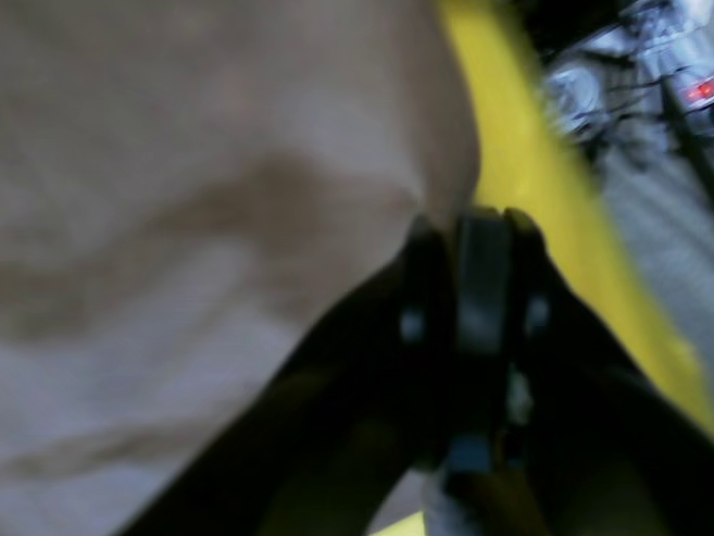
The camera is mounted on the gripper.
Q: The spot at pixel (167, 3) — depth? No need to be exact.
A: 198 mm
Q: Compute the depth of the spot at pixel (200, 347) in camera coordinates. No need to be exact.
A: 220 mm
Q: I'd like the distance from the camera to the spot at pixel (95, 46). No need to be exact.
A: 213 mm
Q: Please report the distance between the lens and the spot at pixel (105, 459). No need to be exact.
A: 252 mm
